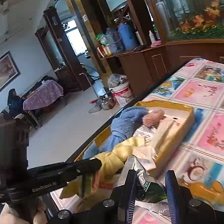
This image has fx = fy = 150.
closer one (the spot at 66,45, the box located at 174,142):
box located at 174,142
the spot at 43,98 observed depth (meters):
3.36
sensor-to-spot at 96,106 distance (meters):
2.61
the box located at 174,142 to the spot at 43,98 dist (meters):
3.59
direct distance the spot at 44,102–the spot at 83,125 (meters):
1.69
est. distance the spot at 114,55 to the spot at 96,106 (meters):
1.02
spatial distance the spot at 66,45 to the spot at 78,104 (meters):
1.53
the spot at 44,102 to the spot at 83,125 depth separation (meters):
1.10
